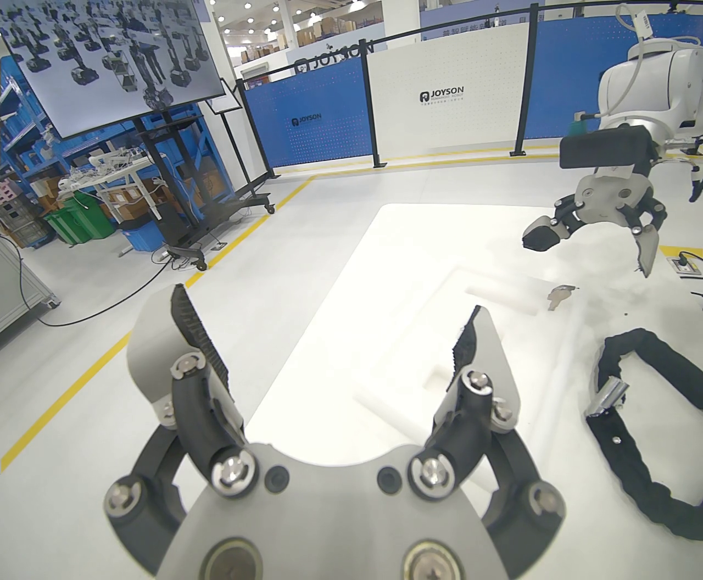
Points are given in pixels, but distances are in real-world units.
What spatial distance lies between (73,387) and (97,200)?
2.79 m

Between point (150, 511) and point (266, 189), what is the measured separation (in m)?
3.62

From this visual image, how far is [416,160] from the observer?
2.91 m

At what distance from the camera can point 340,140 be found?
3001 mm

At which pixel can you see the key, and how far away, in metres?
(559, 297), 0.386 metres

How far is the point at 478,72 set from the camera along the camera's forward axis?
2163 millimetres

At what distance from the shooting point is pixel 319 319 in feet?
1.49

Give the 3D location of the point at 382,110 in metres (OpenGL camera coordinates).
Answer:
(0.489, 1.898, -2.643)

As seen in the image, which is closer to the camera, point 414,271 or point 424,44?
point 414,271

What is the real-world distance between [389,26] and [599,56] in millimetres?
1917

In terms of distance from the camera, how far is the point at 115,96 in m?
1.42

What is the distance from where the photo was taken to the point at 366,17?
2.79 metres

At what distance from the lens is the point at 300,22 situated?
3.13 meters

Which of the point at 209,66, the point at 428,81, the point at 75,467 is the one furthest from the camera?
the point at 428,81

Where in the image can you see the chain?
(663, 356)

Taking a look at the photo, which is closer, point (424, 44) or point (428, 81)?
point (424, 44)

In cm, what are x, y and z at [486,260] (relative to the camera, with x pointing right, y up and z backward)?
(26.3, 5.9, -45.0)

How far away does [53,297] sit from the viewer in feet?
6.62

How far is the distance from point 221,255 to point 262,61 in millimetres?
2796
